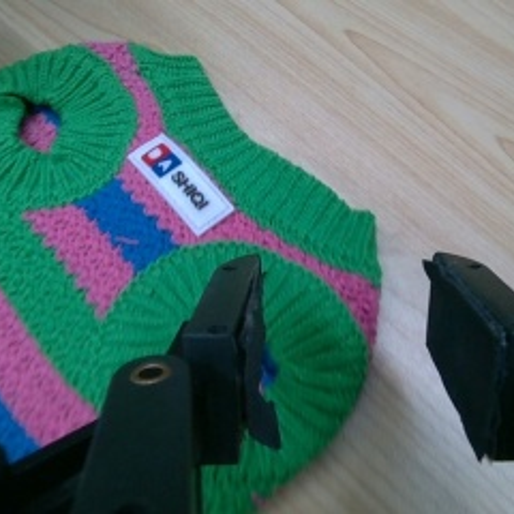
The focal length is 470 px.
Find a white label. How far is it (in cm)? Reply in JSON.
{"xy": [180, 180], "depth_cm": 14.6}
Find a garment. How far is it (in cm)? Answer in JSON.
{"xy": [35, 262], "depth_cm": 13.4}
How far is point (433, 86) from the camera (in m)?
0.178
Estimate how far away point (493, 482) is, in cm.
11.5
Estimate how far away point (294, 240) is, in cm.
13.8
